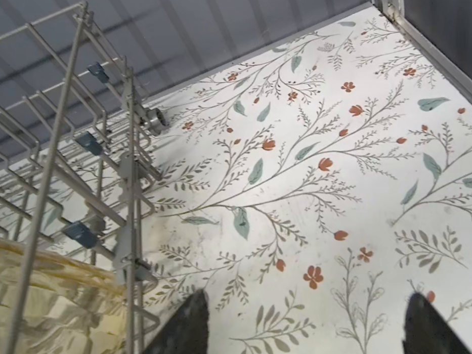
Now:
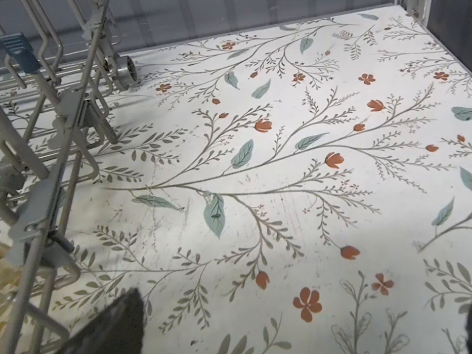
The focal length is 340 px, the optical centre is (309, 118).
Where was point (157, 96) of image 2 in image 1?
[184, 134]
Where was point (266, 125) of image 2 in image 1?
[271, 143]
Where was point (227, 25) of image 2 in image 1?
[229, 54]
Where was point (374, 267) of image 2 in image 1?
[359, 243]
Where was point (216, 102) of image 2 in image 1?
[230, 130]
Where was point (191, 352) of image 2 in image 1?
[239, 320]
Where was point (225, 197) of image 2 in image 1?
[247, 209]
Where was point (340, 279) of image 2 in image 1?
[334, 256]
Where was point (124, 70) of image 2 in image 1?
[155, 120]
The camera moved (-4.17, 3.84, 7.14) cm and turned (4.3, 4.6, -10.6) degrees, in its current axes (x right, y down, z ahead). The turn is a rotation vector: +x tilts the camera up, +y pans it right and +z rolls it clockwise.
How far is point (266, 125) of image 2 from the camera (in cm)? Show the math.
In image 1: (271, 143)
Lens distortion: small
Corrected for the turn = (271, 143) rotated by (-4.3, -4.6, 10.6) degrees = (236, 159)
Shift in y = 159 - 125 = 34 px
Pixels from centre = 159 - 118 = 41 px
Depth = (focal length · move down - pixels from centre · move ahead) / shift = (340 · 3.84 - 41 · 7.14) / 34 = (1305.6 - 292.74) / 34 = 1012.86 / 34 = 29.8 cm
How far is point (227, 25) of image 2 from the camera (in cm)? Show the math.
In image 1: (229, 54)
Lens distortion: small, but non-square pixels can throw off triangulation
Depth ≈ 45.7 cm
